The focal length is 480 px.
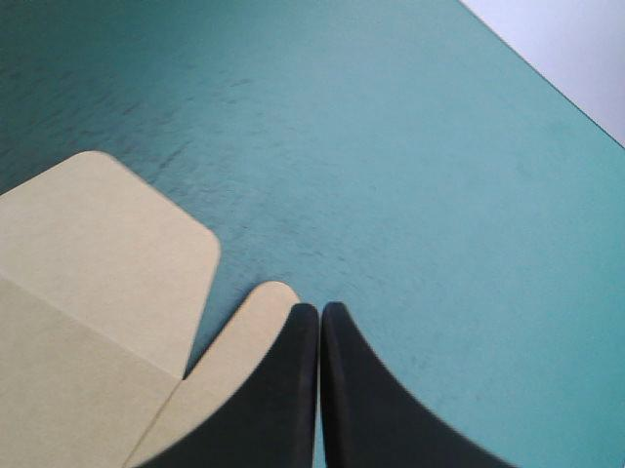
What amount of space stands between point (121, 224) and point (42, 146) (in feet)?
0.254

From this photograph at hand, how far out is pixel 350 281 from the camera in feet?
1.352

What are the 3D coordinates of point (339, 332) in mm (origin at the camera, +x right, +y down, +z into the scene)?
(6, 25, 100)

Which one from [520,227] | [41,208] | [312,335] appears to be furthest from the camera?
[520,227]

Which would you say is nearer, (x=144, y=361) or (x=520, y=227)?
(x=144, y=361)

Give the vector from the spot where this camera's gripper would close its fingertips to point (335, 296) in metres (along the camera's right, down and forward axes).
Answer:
(0.019, 0.040, 0.283)

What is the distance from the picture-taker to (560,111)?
0.516 meters

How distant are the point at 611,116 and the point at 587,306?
21.4cm

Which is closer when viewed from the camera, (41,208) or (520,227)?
(41,208)

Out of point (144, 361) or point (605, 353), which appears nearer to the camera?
point (144, 361)

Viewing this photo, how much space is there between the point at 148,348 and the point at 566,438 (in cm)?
38.6

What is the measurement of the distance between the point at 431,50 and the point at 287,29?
0.147m

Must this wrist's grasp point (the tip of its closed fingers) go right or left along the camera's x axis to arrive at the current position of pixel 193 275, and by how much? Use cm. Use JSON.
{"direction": "left", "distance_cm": 9.1}

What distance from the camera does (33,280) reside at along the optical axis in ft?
1.076

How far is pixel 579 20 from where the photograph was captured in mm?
541

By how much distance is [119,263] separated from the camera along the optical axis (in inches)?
13.80

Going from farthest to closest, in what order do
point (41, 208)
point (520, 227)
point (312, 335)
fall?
point (520, 227)
point (41, 208)
point (312, 335)

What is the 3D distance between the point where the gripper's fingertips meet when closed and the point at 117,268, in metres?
0.267

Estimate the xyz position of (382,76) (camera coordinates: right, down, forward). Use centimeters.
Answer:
(6.6, -12.6, 45.1)

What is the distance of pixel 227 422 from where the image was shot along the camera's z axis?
0.070 m

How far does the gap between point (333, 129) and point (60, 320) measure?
0.850 ft

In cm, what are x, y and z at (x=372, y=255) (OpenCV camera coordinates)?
(5.4, 3.9, 42.3)

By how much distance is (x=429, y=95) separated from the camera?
0.466 metres

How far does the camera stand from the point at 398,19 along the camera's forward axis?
46.7 cm

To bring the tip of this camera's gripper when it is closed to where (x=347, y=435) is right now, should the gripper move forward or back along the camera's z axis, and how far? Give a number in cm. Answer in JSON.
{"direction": "back", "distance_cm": 5.5}

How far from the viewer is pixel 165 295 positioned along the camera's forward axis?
1.174 feet

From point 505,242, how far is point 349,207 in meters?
0.163
